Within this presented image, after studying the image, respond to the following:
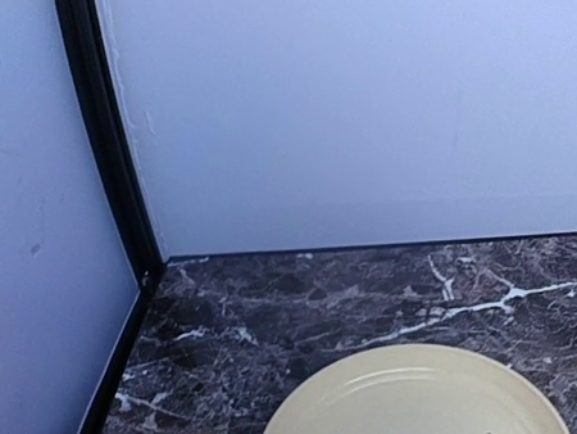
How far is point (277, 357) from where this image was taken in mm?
343

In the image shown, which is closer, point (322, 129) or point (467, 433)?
point (467, 433)

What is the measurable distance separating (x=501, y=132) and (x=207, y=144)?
1.000ft

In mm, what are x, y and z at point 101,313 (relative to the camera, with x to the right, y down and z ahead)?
(-187, 95, 407)

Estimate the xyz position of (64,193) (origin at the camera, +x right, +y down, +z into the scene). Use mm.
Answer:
(-208, -24, 374)

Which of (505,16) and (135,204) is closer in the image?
(505,16)

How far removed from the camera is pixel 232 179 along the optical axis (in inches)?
18.15

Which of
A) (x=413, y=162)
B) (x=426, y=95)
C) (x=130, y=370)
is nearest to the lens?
(x=130, y=370)

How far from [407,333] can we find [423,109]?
0.701 feet

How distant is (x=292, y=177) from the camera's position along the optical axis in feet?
1.495

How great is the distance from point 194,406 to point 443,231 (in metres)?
0.323

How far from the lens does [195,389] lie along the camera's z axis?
32.1cm

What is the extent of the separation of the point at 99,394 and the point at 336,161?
32.4 cm

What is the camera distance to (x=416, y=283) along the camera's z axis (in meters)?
0.401

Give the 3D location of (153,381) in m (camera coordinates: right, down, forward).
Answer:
(-0.111, 0.133, 0.330)

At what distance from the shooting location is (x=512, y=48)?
372 mm

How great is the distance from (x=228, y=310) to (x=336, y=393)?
0.486 ft

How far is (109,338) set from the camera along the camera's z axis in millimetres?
407

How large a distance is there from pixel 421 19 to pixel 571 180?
25.1 cm

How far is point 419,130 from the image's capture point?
421mm

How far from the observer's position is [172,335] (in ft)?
1.234

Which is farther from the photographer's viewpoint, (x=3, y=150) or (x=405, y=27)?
(x=405, y=27)

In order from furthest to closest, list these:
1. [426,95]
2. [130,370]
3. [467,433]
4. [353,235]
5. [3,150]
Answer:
1. [353,235]
2. [426,95]
3. [130,370]
4. [3,150]
5. [467,433]
